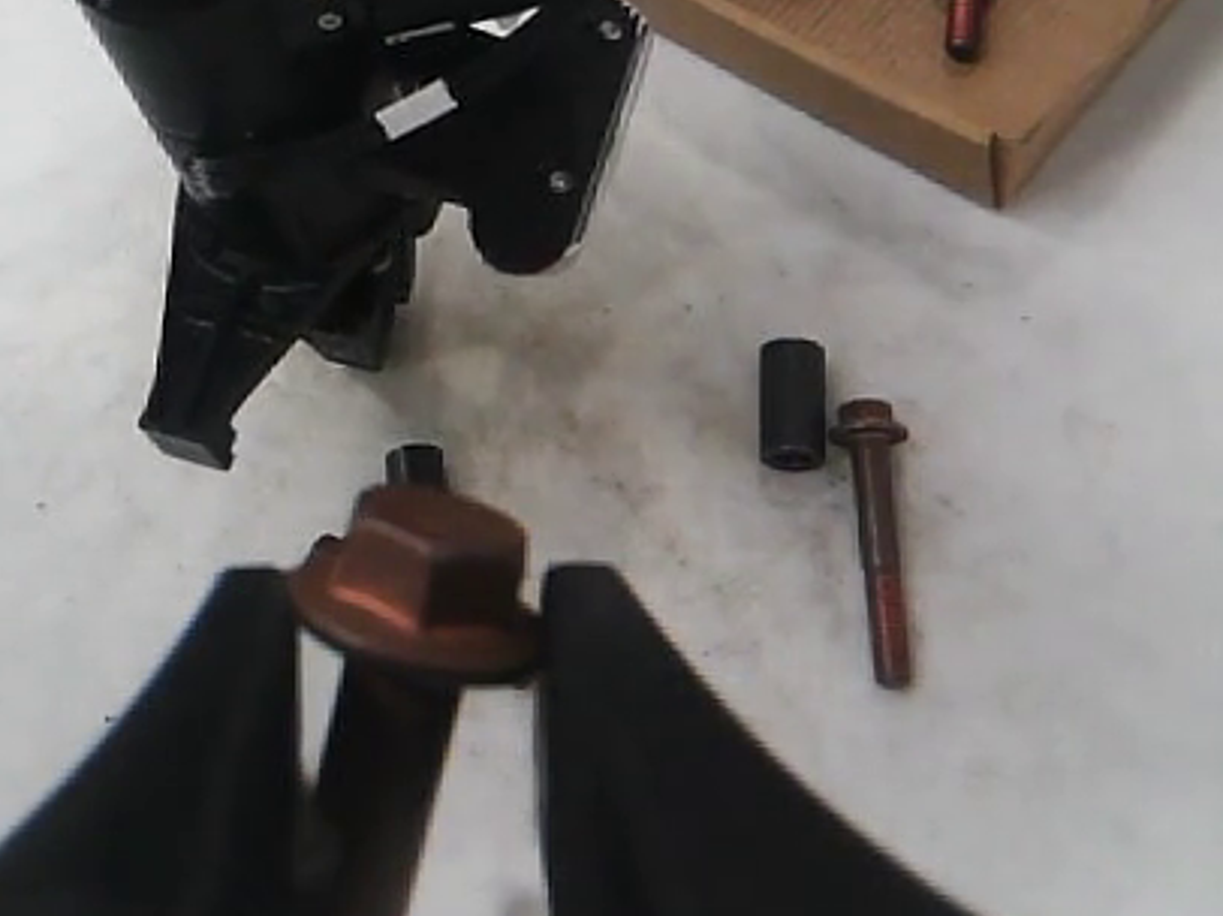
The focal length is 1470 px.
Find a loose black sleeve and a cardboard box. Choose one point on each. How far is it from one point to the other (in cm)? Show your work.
Loose black sleeve: pixel (784, 402), depth ≈ 41.1 cm
Cardboard box: pixel (826, 106), depth ≈ 45.0 cm
Offset in the image plane ≈ 8.9 cm
Depth offset = 45.0 - 41.1 = 3.9 cm
Straight-line distance = sqrt(offset in the image plane^2 + depth offset^2) = sqrt(8.9^2 + 3.9^2) = 9.7 cm
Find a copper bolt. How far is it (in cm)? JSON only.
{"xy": [878, 543], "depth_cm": 39.1}
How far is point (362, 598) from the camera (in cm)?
11.2
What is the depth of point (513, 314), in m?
0.468
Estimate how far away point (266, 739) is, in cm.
9.3
